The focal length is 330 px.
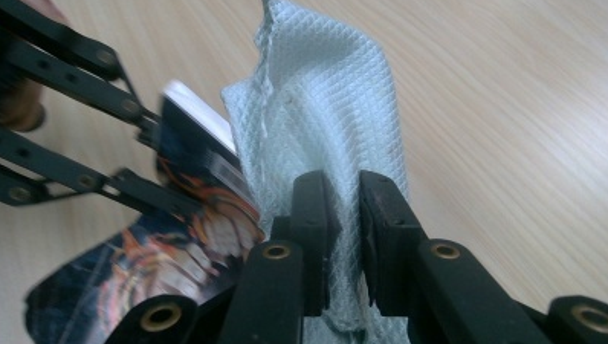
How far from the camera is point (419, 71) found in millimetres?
280

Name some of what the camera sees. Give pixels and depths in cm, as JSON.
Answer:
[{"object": "pale green cloth", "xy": [323, 107], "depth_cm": 10.1}]

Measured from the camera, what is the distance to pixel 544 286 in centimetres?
19.2

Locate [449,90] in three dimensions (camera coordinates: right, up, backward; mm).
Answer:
(119, 66, -269)

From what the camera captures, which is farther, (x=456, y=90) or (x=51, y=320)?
(x=456, y=90)

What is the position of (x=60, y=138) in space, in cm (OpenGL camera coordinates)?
(-18.3, 2.5, -25.1)

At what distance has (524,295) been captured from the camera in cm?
19.0

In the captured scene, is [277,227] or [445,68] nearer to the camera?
[277,227]

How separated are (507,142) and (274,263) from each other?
24.1cm

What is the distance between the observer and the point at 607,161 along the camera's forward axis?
0.768 feet

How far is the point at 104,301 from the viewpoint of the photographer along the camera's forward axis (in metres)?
0.178

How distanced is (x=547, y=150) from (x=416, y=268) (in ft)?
0.766

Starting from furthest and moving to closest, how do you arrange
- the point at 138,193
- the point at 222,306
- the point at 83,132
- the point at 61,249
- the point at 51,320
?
the point at 83,132, the point at 61,249, the point at 51,320, the point at 138,193, the point at 222,306

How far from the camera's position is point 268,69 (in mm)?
98

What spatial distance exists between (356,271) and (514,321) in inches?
1.73

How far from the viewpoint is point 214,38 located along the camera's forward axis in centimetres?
30.4

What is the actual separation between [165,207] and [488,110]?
242 millimetres

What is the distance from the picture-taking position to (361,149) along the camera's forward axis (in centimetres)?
10.3
